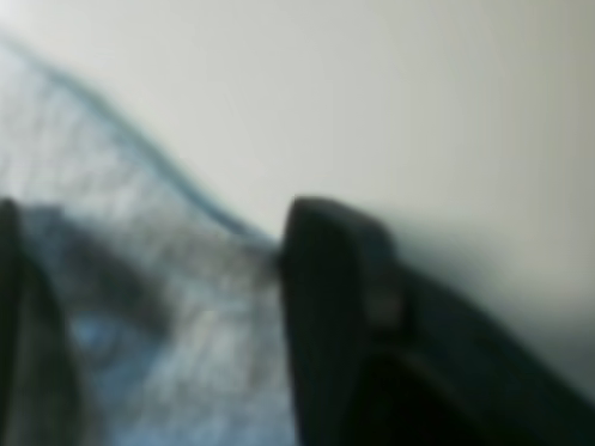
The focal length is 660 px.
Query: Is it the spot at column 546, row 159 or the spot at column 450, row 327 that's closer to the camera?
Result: spot at column 450, row 327
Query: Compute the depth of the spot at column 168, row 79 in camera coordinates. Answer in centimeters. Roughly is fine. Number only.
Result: 12
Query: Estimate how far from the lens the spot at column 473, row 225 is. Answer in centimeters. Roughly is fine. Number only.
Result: 13
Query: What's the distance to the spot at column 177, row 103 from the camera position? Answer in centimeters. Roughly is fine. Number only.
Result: 12
